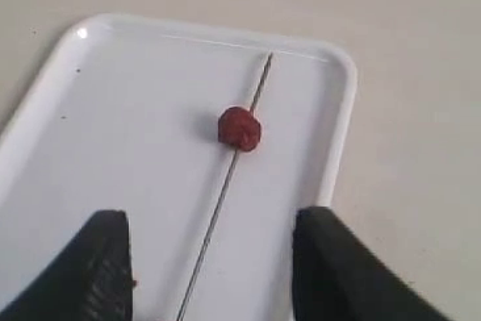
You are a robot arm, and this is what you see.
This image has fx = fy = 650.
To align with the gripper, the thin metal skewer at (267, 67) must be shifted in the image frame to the left.
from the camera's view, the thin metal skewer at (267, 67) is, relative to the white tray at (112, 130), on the right.
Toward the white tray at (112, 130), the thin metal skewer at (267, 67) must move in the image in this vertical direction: down.
